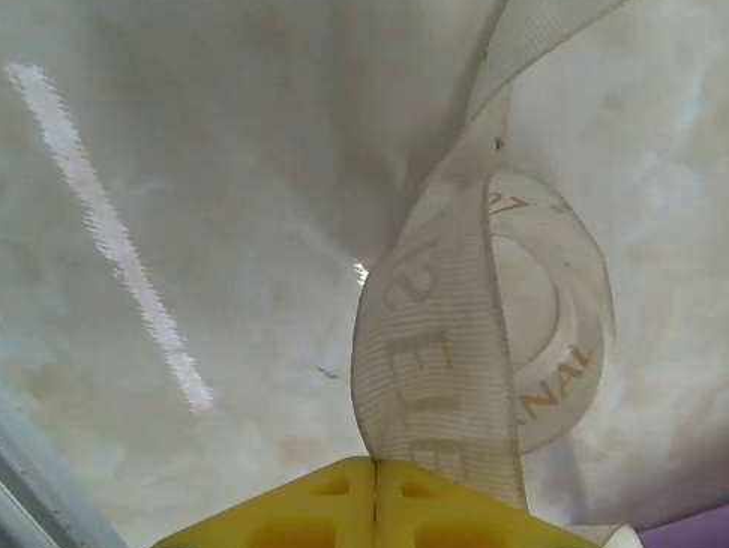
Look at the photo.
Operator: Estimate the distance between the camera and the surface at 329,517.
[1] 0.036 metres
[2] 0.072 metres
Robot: 2
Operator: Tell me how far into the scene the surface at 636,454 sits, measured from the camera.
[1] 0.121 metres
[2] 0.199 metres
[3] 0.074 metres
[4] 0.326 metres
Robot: 2
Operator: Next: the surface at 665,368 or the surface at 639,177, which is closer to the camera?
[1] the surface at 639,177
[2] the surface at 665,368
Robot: 1
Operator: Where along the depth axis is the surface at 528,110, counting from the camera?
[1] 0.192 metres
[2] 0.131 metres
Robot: 2
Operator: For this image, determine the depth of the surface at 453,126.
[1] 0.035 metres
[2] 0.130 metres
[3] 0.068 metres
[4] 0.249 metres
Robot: 2
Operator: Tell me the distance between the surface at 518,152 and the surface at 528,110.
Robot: 0.010 metres.
